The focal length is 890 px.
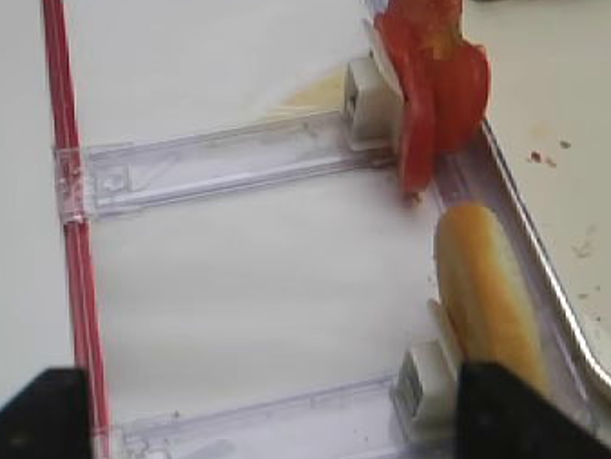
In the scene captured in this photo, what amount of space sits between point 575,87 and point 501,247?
18.1 centimetres

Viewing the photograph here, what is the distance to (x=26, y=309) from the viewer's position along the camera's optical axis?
36.7 cm

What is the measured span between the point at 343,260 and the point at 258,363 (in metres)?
0.060

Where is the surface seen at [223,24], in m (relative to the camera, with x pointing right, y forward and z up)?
(-0.042, 0.456, 0.106)

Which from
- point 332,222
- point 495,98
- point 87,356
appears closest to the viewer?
point 87,356

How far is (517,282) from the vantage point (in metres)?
0.272

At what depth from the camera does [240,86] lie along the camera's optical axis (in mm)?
433

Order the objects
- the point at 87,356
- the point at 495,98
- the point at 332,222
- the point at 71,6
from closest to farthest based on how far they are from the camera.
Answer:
the point at 87,356 → the point at 332,222 → the point at 495,98 → the point at 71,6

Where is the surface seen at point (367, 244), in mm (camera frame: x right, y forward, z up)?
(27, 384, -6)

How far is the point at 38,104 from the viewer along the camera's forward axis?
0.427 meters

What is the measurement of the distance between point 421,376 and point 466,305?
35 mm

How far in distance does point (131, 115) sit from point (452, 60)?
6.06 inches

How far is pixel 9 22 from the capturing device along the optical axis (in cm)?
45.8

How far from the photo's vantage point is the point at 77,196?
0.397 meters

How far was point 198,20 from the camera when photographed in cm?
45.8

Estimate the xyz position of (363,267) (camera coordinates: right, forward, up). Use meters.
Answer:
(0.025, 0.378, -0.016)

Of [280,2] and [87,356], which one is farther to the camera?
[280,2]

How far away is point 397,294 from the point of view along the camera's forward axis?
14.61 inches

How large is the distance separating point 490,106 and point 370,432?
0.563 ft

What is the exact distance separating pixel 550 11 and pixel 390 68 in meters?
0.128

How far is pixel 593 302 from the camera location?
0.368 m

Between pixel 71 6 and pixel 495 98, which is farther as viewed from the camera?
pixel 71 6

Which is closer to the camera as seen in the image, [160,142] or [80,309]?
[80,309]
